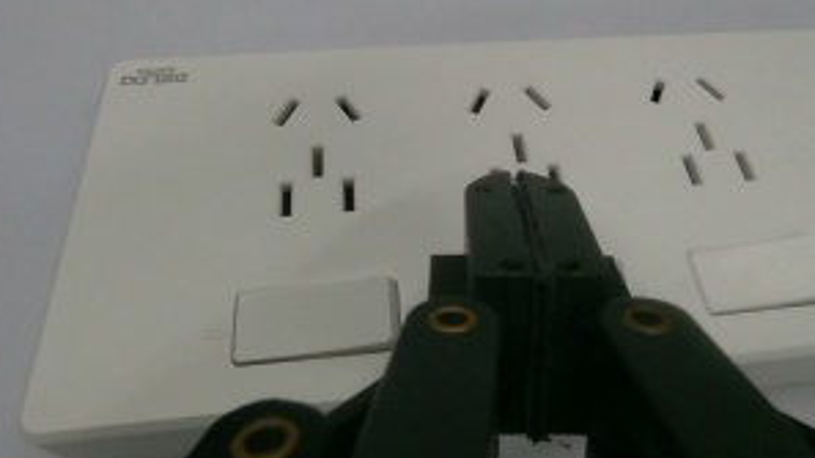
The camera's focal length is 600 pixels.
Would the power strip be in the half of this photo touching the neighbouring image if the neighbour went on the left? No
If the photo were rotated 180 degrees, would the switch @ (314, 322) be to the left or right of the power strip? Right
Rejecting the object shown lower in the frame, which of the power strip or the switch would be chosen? The power strip
